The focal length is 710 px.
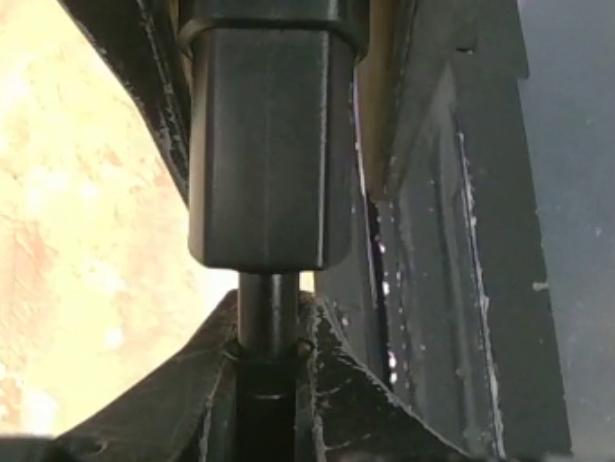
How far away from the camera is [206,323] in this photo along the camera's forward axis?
0.122 metres

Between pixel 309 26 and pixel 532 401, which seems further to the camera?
pixel 532 401

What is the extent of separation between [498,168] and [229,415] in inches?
15.13

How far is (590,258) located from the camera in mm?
455

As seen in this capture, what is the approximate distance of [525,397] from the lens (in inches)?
16.18

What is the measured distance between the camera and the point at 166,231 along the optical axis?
375mm

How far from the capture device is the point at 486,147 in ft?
1.478

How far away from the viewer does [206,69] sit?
0.318 feet

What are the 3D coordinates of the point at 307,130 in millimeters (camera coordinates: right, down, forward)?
(0, -14, 95)

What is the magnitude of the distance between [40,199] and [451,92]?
0.853 feet

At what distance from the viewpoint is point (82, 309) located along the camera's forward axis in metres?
0.350

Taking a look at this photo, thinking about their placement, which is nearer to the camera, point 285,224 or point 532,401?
point 285,224

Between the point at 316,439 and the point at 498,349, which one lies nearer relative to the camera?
the point at 316,439

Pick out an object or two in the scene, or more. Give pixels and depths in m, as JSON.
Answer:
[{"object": "thin dark stem", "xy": [264, 311], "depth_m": 0.105}, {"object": "black padlock", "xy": [271, 78], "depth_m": 0.095}]

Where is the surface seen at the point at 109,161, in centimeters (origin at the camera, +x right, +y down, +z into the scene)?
(-10.6, -3.7, 37.4)

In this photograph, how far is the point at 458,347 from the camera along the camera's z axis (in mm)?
408

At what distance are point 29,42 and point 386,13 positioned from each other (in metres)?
0.316

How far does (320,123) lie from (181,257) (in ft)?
0.946
